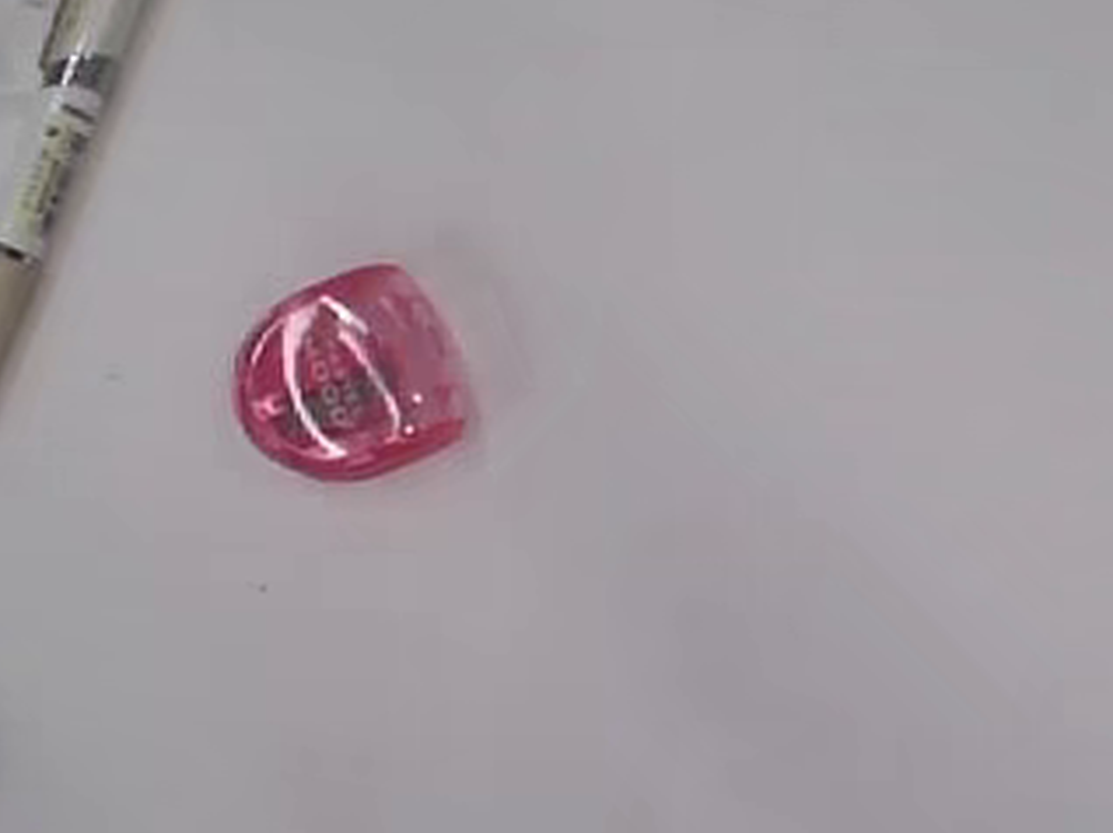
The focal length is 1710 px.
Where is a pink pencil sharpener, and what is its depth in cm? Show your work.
Location: (348, 379)
Edges: (241, 423), (452, 338)
Size in the image = sqrt((452 - 241)**2 + (423 - 338)**2) = 227 px
True size ~ 4.3 cm
Depth = focal length * true size / size in the image = 1710 * 4.3 / 227 = 32.4 cm
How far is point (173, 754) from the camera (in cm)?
33.8
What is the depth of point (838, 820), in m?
0.335
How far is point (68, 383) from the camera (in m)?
0.339
